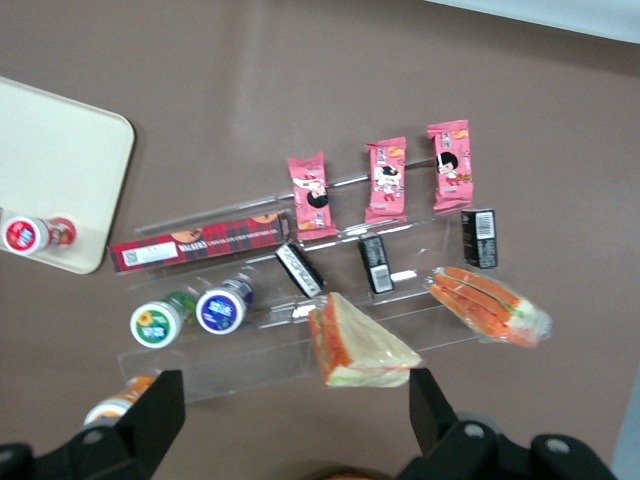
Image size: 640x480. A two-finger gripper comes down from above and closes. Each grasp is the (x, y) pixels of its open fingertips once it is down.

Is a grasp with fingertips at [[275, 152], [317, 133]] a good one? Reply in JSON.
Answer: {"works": false, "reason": "misses"}

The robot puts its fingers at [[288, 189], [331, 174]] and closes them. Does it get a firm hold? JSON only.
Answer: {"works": true}

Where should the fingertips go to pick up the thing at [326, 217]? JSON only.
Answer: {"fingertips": [[284, 189], [336, 178]]}

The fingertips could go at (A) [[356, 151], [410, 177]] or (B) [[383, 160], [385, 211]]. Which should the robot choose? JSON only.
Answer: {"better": "A", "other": "too_narrow"}

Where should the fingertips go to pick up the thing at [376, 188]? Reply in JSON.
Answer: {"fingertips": [[362, 181], [406, 181]]}

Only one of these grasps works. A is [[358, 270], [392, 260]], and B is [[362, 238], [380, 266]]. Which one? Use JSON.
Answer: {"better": "A", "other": "too_narrow"}

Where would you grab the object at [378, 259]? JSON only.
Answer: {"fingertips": [[356, 269], [393, 259]]}

